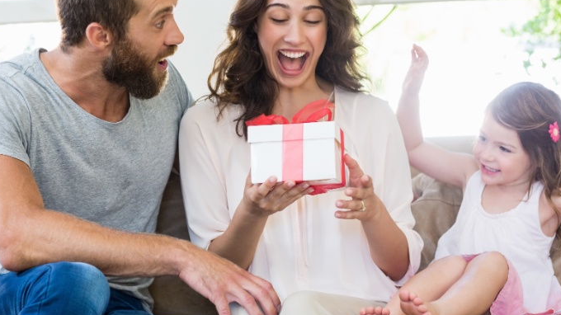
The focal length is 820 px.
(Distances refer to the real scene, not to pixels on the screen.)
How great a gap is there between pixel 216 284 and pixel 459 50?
3.42m

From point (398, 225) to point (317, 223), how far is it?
0.19 metres

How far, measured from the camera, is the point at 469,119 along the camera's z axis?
4.47m

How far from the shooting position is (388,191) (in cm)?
192

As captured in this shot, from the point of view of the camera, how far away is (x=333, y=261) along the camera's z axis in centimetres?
185

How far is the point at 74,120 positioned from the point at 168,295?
530 mm

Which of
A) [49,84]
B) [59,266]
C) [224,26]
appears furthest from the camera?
[224,26]

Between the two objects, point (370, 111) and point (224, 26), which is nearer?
point (370, 111)

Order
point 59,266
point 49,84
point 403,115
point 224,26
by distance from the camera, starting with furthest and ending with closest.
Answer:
point 224,26 → point 403,115 → point 49,84 → point 59,266

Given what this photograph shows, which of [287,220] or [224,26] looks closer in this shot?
[287,220]

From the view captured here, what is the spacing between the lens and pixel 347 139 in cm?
194

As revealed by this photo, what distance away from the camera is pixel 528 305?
192 cm

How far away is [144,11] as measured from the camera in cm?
187

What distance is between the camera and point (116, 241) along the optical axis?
5.27 feet

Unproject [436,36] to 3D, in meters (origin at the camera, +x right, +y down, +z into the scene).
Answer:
(0.95, -0.74, 4.99)

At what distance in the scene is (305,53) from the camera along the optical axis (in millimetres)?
1934

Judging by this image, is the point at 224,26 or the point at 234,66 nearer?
the point at 234,66

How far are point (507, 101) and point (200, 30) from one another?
1.03 metres

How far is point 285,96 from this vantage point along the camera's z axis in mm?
2021

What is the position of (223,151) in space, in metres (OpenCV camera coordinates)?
(-0.14, -0.01, 1.94)

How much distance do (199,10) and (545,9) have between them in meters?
2.66

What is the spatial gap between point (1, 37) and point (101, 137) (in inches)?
126

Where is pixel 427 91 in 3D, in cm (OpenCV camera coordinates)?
(79, -36, 441)
